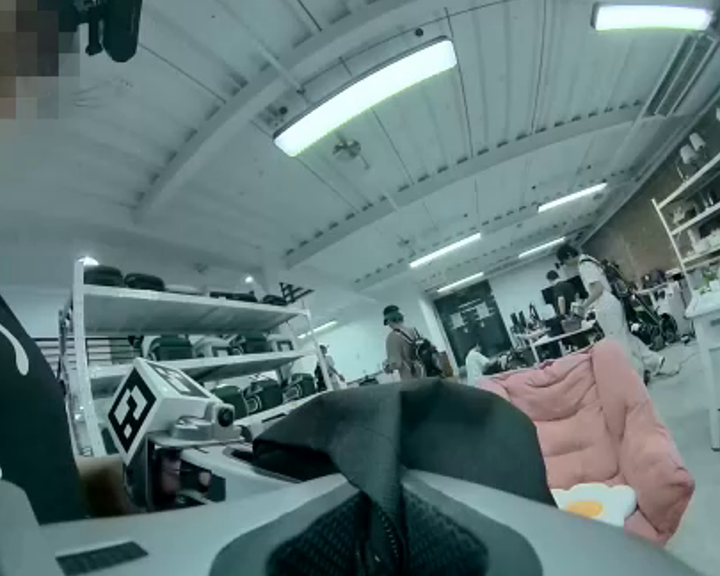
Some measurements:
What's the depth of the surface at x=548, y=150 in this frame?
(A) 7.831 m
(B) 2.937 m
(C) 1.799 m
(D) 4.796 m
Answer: B
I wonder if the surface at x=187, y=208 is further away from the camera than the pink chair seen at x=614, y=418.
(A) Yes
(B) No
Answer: A
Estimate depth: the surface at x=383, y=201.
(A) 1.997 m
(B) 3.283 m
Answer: B
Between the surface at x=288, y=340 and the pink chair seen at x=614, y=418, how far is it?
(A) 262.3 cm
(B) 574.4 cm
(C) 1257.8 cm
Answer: A
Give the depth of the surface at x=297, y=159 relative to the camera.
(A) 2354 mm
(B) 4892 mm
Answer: A
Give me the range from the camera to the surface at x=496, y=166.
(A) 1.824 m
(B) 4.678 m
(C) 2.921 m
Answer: C
